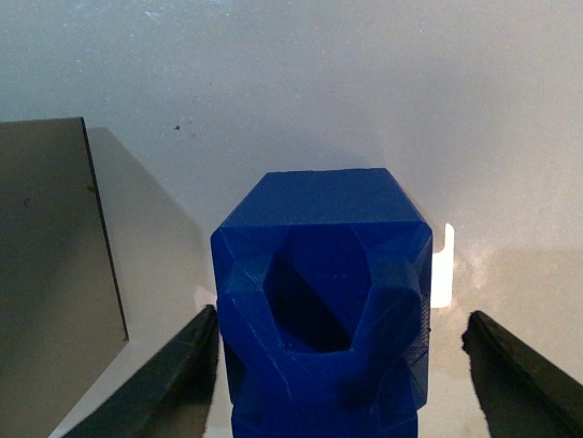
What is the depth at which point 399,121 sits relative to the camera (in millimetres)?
145

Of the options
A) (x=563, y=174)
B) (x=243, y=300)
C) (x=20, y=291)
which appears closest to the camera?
(x=243, y=300)

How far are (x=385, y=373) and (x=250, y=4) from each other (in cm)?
12.3

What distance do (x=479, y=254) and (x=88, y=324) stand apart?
14.1 cm

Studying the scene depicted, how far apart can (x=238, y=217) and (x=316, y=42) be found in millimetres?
79

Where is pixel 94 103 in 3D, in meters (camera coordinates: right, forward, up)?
(-0.070, 0.154, 0.041)

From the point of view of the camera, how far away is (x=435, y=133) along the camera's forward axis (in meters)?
0.14

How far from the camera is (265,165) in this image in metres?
0.15

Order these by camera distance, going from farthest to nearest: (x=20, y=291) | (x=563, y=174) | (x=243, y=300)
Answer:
(x=563, y=174)
(x=20, y=291)
(x=243, y=300)

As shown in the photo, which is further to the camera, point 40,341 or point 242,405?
point 40,341

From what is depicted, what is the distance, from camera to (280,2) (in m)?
0.14

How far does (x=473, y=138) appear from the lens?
14.4cm

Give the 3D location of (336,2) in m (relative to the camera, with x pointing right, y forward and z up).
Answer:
(0.014, 0.139, 0.070)

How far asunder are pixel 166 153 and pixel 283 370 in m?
0.11

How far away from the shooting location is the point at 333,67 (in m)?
0.14

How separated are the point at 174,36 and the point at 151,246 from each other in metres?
0.08

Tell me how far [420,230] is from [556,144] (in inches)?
3.69

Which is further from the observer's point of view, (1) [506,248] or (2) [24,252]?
(1) [506,248]

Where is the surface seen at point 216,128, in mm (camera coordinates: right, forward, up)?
(-26, 152, 32)

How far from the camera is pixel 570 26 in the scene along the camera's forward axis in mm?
134

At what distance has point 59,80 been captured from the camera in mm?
153

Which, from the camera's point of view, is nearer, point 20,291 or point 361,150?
point 20,291

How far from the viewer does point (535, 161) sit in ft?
0.47
